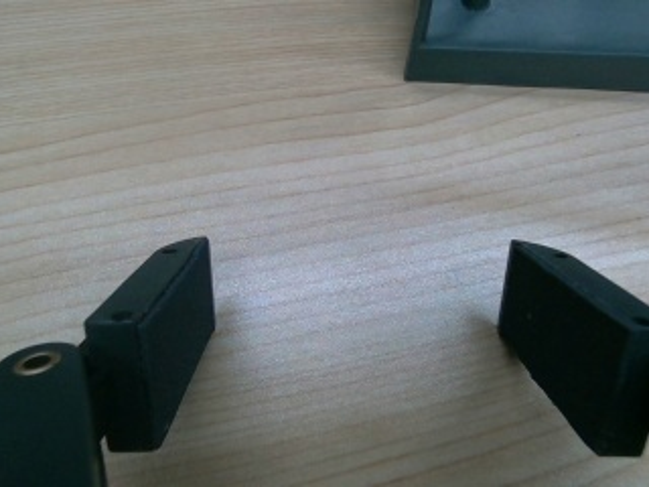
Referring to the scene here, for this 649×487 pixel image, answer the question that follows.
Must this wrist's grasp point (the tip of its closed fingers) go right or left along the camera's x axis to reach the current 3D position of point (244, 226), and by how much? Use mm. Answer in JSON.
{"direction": "left", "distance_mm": 31}

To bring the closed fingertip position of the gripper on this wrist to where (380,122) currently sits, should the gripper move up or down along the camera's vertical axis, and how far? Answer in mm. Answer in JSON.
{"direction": "up", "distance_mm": 47}

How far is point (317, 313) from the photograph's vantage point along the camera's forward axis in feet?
0.377

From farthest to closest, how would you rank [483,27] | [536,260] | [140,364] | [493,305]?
[483,27] > [493,305] > [536,260] > [140,364]

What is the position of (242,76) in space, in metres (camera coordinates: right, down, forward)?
(-0.029, -0.059, 0.154)

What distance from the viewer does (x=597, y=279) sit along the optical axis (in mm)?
78

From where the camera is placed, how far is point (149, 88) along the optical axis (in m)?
0.151

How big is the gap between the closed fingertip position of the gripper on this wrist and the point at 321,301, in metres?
0.012

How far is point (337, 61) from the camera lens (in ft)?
0.520

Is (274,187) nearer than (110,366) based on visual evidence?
No

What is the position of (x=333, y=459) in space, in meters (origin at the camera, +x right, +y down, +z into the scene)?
(0.002, 0.049, 0.099)

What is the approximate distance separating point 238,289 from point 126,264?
3.2 cm

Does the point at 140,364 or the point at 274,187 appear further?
the point at 274,187

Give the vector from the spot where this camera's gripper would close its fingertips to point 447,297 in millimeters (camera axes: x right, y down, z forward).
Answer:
(25, 7, 4)

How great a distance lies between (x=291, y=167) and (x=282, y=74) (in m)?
0.041

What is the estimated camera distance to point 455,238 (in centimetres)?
12.7

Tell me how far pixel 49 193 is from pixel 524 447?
0.476ft

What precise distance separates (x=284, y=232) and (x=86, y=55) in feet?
0.345

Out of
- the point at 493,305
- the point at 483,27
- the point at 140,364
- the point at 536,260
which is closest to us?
the point at 140,364

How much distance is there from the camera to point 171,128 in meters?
0.142

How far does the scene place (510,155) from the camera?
14.1cm

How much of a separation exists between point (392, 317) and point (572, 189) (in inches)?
2.82

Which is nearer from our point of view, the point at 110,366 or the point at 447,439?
the point at 110,366

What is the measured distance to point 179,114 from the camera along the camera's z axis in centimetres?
14.5

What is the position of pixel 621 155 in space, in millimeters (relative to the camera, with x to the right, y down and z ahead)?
(96, -28, 142)

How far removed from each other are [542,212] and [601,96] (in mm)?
58

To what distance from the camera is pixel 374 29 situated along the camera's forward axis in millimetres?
167
